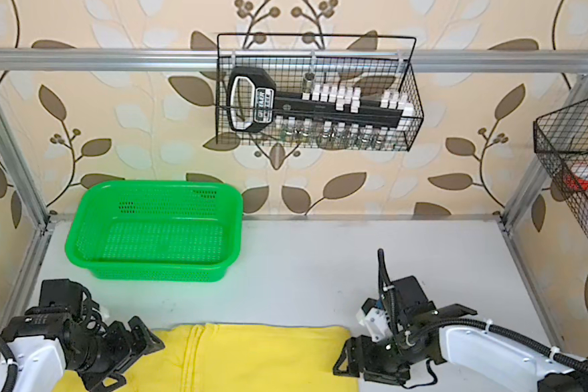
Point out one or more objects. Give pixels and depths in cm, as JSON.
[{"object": "green plastic basket", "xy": [124, 229], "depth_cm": 120.5}]
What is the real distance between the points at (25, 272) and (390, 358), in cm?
87.3
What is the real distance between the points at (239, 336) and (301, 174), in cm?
42.7
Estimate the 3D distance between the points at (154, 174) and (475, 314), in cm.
77.7
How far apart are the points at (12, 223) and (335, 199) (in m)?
0.778
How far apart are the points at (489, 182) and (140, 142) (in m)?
0.827
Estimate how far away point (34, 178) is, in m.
1.181
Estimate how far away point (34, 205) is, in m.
1.209
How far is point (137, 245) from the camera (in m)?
1.173
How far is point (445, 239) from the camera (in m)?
1.225
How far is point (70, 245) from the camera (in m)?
1.063
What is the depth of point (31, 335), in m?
0.589
